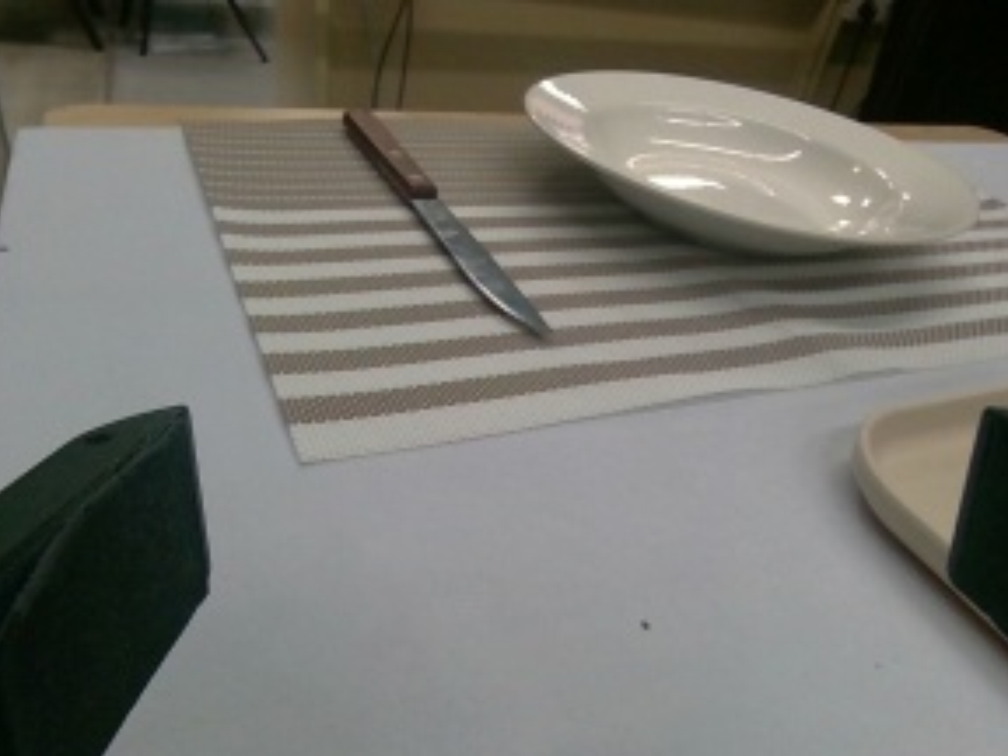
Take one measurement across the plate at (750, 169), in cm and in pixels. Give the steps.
Real span ≈ 19.1 cm
Opposite edges: (528, 116), (966, 225)
Span in pixels = √((966 − 528)² + (225 − 116)²) = 451 px
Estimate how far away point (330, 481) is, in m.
0.191
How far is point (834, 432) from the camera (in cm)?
23.8
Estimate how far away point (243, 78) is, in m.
2.581
